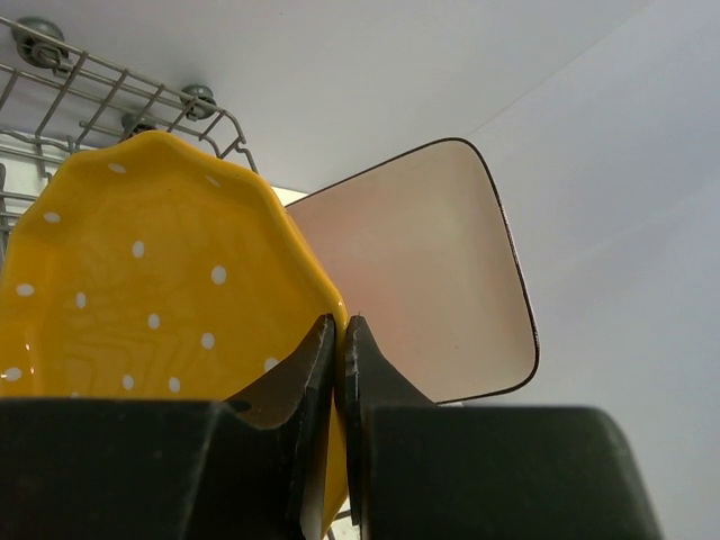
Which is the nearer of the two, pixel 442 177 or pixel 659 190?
pixel 442 177

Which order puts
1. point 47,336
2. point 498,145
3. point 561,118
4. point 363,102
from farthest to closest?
point 498,145
point 561,118
point 363,102
point 47,336

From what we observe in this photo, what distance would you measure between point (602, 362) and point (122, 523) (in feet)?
2.225

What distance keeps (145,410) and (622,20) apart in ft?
2.398

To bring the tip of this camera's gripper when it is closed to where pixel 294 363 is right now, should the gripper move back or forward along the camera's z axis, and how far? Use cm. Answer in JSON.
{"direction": "back", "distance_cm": 5.2}

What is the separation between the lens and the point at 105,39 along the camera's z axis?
32.0 cm

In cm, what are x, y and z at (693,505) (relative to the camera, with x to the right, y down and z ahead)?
(42.3, 29.1, 55.5)

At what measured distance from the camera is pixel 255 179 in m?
0.155

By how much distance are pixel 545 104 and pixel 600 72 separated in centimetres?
7.6

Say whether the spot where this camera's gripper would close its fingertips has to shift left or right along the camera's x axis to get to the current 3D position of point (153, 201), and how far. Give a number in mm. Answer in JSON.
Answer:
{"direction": "left", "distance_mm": 82}

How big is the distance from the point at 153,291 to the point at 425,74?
1.432 feet

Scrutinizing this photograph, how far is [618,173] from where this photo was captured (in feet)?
1.917

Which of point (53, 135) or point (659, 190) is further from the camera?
point (659, 190)

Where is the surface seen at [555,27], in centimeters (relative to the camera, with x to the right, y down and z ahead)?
(23.7, -30.3, 53.0)

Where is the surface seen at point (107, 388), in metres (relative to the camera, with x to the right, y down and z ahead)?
(-0.119, 0.053, 0.205)

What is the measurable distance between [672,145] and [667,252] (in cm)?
13.5

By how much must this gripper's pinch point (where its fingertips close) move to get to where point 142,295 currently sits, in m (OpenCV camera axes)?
(-0.091, -0.008, 0.046)

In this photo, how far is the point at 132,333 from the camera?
0.198 m

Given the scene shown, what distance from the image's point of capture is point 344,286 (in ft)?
0.980

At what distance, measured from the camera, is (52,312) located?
218 millimetres

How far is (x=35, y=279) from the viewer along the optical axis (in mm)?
211

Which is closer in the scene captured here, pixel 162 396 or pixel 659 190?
pixel 162 396

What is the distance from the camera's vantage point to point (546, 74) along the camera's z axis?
2.025ft

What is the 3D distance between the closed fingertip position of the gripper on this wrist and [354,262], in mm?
149

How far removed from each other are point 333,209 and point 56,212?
0.161 m

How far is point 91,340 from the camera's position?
0.687ft

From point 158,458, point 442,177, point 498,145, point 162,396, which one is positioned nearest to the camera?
point 158,458
